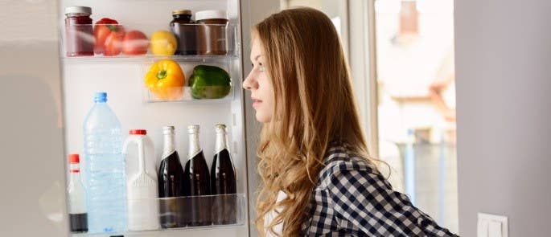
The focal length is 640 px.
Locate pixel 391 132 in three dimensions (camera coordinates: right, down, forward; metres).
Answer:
(0.44, 0.05, 2.44)

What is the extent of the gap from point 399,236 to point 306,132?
316 mm

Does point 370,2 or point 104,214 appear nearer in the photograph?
point 104,214

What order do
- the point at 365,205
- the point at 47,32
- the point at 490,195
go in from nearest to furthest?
the point at 47,32 → the point at 365,205 → the point at 490,195

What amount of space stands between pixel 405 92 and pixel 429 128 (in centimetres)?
29

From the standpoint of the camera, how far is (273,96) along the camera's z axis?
4.41 ft

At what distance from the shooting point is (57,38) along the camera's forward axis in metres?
0.21

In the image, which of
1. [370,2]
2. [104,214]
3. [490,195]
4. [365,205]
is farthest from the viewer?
[370,2]

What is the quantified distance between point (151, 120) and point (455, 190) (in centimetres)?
156

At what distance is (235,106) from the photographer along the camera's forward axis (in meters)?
1.98

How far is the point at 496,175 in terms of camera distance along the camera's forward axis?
1.28 meters

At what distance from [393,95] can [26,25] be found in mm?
2453

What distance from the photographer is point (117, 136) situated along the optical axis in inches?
75.3

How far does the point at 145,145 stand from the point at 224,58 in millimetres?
348

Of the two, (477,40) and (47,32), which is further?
(477,40)

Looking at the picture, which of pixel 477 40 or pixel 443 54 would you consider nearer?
pixel 477 40

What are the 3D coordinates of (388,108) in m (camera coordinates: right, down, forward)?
(0.44, -0.04, 2.48)

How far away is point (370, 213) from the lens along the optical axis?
1.10 meters

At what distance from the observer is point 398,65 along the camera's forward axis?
259 cm

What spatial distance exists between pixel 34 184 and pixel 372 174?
0.98 metres

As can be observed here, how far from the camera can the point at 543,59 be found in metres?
1.13

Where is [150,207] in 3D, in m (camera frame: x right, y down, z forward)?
(-0.36, 0.26, 1.87)

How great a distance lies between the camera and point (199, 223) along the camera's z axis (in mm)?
1900
